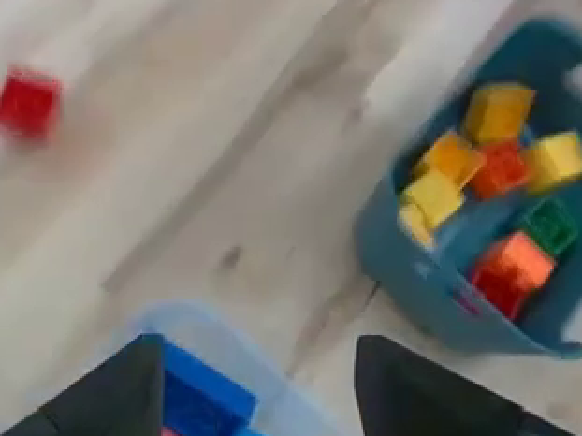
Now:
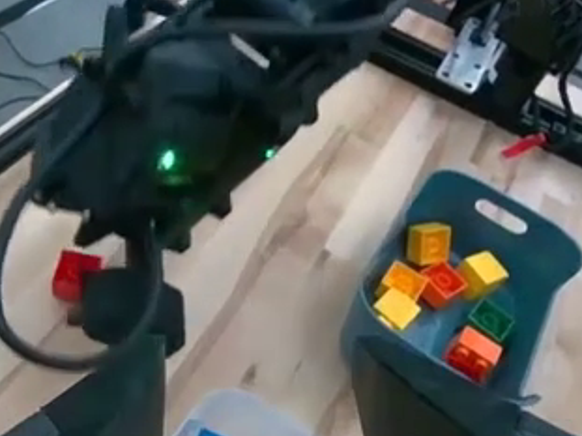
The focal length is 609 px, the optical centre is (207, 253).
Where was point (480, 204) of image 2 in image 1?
[580, 69]
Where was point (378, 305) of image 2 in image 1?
[410, 191]
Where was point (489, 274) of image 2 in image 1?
[567, 164]
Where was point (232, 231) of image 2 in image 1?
[245, 62]
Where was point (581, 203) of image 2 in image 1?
out of view
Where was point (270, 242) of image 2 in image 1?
[291, 84]
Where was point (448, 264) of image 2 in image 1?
[517, 143]
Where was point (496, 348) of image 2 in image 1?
[548, 266]
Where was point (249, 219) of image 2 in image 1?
[271, 48]
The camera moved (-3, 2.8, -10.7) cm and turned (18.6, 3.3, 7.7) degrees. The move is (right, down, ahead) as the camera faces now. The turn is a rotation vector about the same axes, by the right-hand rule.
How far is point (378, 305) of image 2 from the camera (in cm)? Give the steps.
Same point in image 1: (410, 191)
Lens distortion: small
With the camera's turn undone = (410, 191) rotated by (-18.6, -3.3, -7.7) degrees = (377, 365)
Parallax in y = 365 − 305 = 60 px
Pixels from centre = 365 − 253 = 112 px
Depth = (focal length × move down − pixels from centre × move ahead) ÷ parallax = (609 × 2.8 − 112 × (-10.7)) ÷ 60 = (1705.2 − (-1198.4)) ÷ 60 = 2903.6 ÷ 60 = 48.4 cm
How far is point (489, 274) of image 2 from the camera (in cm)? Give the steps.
Same point in image 1: (567, 164)
Lens distortion: small
With the camera's turn undone = (567, 164) rotated by (-18.6, -3.3, -7.7) degrees = (518, 319)
Parallax in y = 319 − 274 = 45 px
Pixels from centre = 319 − 253 = 66 px
Depth = (focal length × move down − pixels from centre × move ahead) ÷ parallax = (609 × 2.8 − 66 × (-10.7)) ÷ 45 = (1705.2 − (-706.2)) ÷ 45 = 2411.4 ÷ 45 = 53.6 cm
